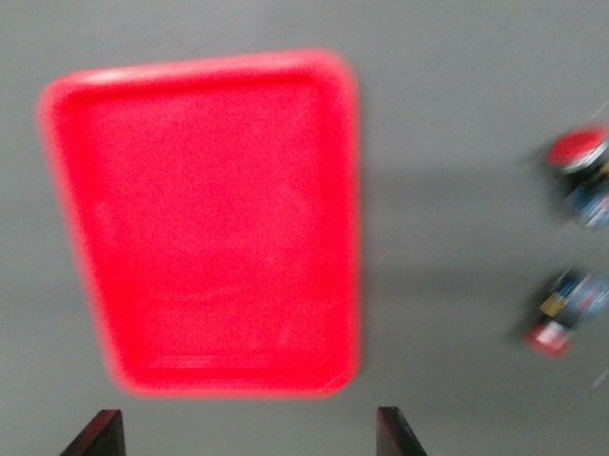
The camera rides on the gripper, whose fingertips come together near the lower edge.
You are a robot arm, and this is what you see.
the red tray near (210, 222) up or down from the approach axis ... Up.
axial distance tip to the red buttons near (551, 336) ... 27.9 cm.
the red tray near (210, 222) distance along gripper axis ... 27.6 cm.
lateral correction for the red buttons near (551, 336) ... Right.
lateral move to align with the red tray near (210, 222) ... Left: 5.9 cm.
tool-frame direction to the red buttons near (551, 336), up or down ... Down.
